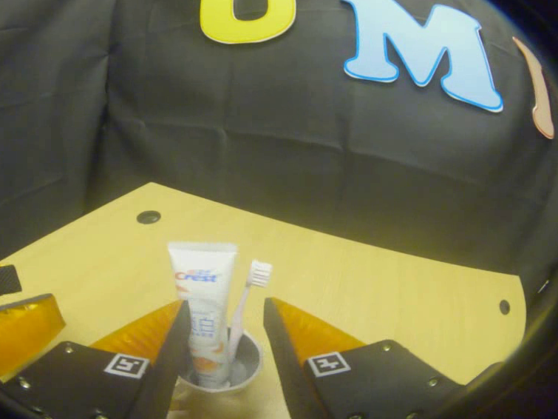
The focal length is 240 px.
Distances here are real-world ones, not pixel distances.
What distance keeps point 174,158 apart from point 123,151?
25.3 cm

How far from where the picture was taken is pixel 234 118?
0.54 meters

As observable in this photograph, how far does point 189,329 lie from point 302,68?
55.8 cm

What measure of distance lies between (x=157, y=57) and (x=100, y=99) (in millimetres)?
298

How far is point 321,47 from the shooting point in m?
0.41

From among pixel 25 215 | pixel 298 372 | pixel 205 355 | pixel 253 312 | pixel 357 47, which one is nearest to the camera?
pixel 298 372

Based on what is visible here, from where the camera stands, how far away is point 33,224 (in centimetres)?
49.6

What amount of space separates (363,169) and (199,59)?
20.43 inches

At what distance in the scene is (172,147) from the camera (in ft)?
2.06

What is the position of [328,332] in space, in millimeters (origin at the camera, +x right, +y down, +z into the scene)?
(29, 71, 107)

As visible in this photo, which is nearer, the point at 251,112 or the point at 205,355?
the point at 205,355

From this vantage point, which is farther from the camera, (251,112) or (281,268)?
(251,112)

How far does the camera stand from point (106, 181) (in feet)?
2.49

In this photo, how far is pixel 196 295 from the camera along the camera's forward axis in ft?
0.42

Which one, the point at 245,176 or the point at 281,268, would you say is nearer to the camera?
the point at 281,268

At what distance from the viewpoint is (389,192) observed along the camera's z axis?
0.48 m

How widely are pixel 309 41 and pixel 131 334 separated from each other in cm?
61.5

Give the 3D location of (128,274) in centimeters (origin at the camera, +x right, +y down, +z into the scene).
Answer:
(-22.7, 12.0, 30.4)

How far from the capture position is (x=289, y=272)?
0.38 m

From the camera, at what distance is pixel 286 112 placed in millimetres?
501

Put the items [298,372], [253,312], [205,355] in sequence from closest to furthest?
1. [298,372]
2. [205,355]
3. [253,312]

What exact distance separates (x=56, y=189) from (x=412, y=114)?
3.549 ft

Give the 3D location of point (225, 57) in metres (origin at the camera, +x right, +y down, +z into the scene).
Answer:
(-0.112, -0.436, 0.476)
